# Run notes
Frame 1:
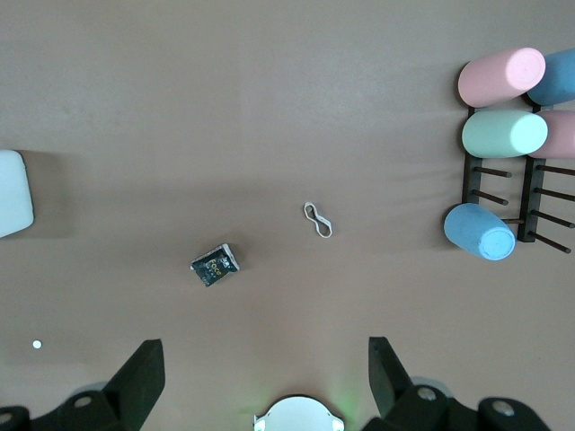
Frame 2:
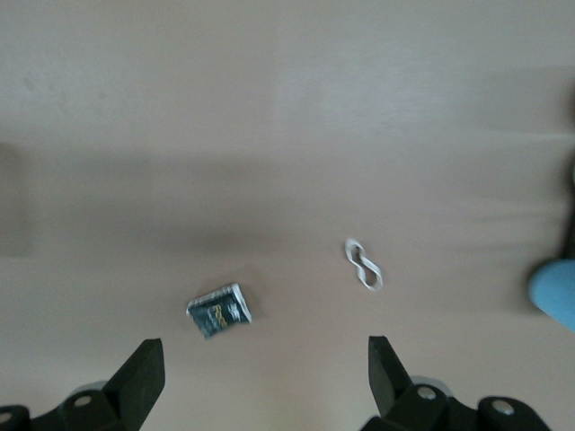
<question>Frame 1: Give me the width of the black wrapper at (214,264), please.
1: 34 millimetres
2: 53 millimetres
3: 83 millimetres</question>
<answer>2: 53 millimetres</answer>
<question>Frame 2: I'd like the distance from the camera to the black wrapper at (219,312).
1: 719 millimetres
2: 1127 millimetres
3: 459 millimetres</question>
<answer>3: 459 millimetres</answer>
